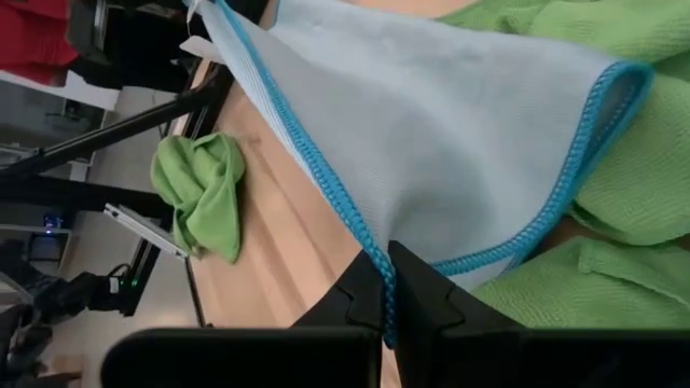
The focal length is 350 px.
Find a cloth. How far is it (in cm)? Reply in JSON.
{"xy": [197, 167], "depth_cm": 49.9}
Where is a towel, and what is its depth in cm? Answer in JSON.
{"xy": [595, 285], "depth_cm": 14.6}
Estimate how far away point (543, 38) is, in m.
0.17
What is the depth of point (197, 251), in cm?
51.0
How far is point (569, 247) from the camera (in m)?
0.16
